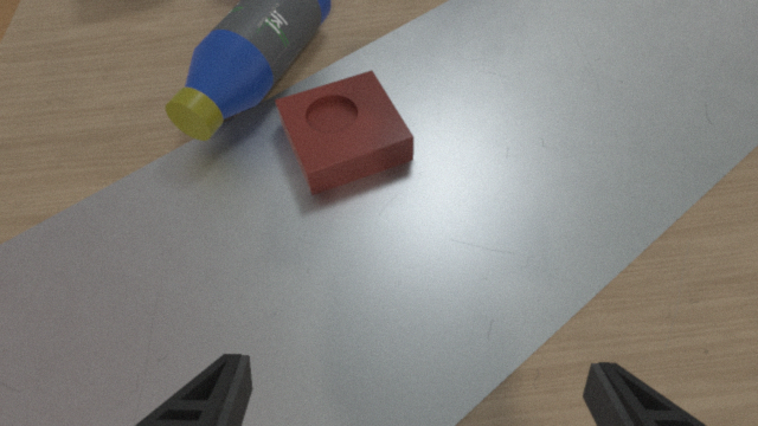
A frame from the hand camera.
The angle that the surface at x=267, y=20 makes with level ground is 33°.
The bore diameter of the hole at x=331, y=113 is 3 cm.
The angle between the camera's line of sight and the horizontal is 56°.
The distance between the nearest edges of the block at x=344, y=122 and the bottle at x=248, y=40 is 1 cm.
